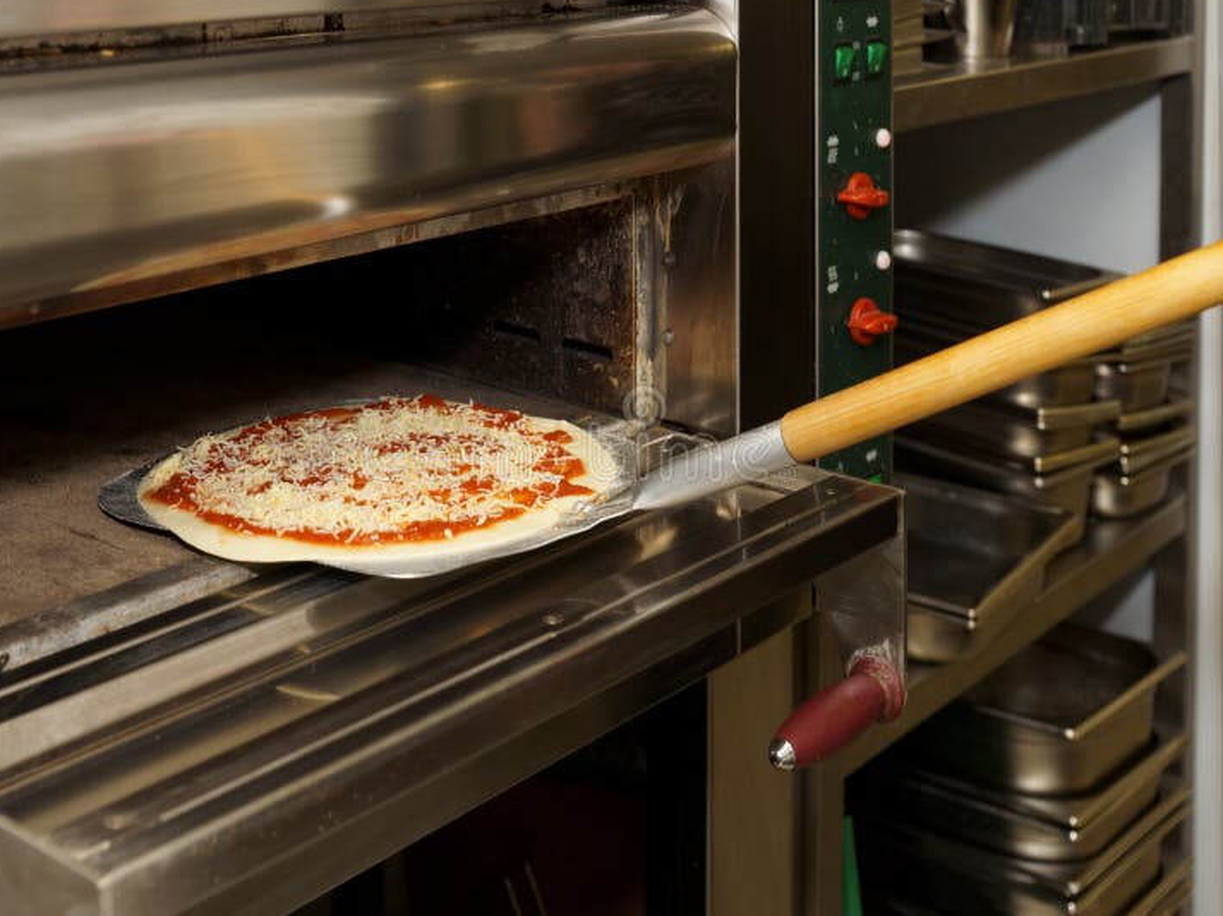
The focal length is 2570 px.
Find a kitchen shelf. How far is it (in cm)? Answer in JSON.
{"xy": [1048, 611], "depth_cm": 231.6}
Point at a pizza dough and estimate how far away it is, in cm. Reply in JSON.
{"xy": [378, 482], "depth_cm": 175.2}
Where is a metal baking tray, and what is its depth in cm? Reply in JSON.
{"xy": [1014, 810], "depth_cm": 236.3}
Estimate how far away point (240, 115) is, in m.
1.490
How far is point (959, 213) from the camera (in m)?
2.678
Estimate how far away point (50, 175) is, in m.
1.416
